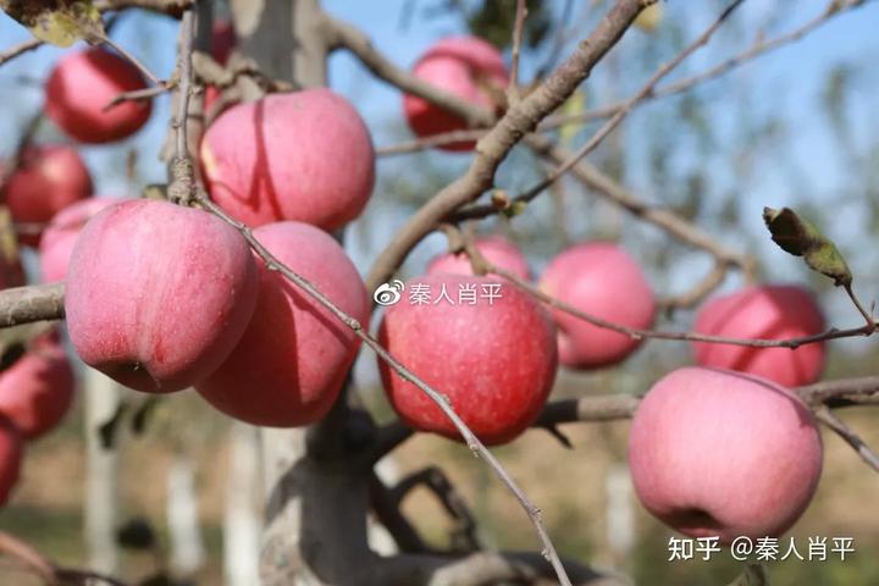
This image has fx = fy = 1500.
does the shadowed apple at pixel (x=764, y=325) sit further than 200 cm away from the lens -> No
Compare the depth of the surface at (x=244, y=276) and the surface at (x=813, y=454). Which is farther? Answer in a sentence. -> Comparing the surface at (x=244, y=276) with the surface at (x=813, y=454), the object at greater depth is the surface at (x=813, y=454).
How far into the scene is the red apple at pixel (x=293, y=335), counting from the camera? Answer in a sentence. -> The red apple at pixel (x=293, y=335) appears at a camera distance of 64.5 cm.
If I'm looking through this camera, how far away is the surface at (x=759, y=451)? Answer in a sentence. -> The camera sees the surface at (x=759, y=451) at a depth of 70.1 cm.
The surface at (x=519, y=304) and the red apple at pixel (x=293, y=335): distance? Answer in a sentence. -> The estimated distance from the red apple at pixel (x=293, y=335) to the surface at (x=519, y=304) is 13.3 cm.
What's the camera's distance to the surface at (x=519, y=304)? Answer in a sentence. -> The depth of the surface at (x=519, y=304) is 73.0 cm.
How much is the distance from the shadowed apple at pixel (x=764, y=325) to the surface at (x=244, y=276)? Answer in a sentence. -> distance from the shadowed apple at pixel (x=764, y=325) to the surface at (x=244, y=276) is roughly 41.3 cm
